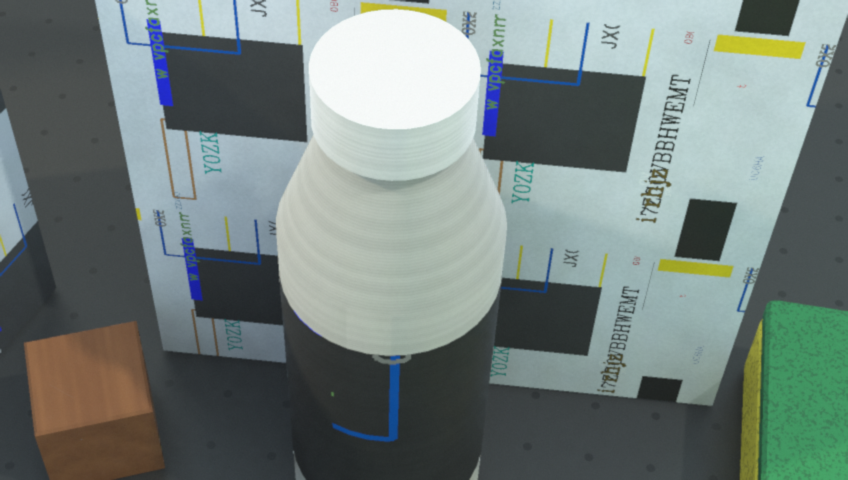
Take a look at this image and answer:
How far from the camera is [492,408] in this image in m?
0.365

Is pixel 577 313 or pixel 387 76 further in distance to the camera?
pixel 577 313

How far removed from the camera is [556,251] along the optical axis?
324 mm

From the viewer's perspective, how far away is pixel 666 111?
287 millimetres

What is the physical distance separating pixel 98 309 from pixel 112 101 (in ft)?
0.259

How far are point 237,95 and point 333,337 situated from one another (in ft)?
0.188

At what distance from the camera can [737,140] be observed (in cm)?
29.1

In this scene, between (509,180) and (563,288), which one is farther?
(563,288)

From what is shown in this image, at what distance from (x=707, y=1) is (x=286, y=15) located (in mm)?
81

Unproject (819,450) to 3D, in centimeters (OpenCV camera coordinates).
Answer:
(9.1, 4.8, 32.6)

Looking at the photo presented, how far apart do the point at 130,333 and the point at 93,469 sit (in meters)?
0.034

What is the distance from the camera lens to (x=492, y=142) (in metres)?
0.299

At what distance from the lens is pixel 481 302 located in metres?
0.276

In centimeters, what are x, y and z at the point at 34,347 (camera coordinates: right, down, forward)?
(-9.4, 2.6, 34.0)

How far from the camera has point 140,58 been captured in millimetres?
290

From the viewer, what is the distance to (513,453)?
356 mm

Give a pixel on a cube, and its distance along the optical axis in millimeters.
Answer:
(93, 404), 330 millimeters

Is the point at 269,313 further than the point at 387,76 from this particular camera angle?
Yes
